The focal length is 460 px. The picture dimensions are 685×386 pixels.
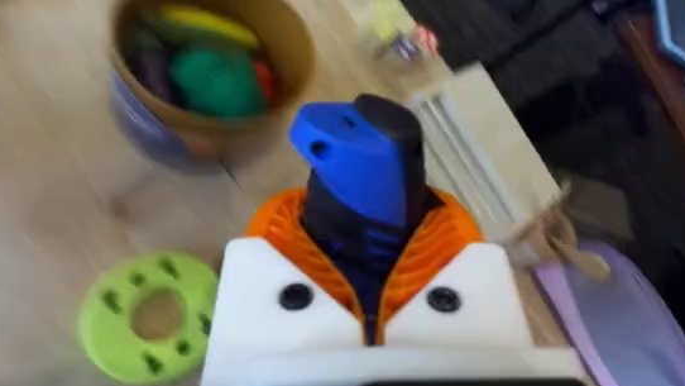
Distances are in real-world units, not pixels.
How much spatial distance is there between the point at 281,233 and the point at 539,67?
94.39 inches

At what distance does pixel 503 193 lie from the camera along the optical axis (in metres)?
0.486

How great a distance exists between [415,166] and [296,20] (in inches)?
10.19

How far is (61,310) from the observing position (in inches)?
12.22

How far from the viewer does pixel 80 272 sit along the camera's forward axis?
32.3 centimetres

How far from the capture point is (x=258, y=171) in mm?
414

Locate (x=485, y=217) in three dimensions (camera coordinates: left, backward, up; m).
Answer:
(-0.156, -0.497, -0.026)

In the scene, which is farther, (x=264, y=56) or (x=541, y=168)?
(x=541, y=168)

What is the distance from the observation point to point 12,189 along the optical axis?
321mm

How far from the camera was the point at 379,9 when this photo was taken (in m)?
0.529

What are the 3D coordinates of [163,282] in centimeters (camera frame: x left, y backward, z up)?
(12.3, -32.7, -6.2)

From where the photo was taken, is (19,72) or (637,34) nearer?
(19,72)

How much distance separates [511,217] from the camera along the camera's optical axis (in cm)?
48.4

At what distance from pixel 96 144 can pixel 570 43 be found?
2668 millimetres

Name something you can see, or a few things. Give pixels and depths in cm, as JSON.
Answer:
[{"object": "screwdriver", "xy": [360, 179], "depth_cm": 14.7}]

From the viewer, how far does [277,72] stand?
0.394 m

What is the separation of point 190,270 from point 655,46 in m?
1.419

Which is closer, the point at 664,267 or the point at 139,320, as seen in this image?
the point at 139,320
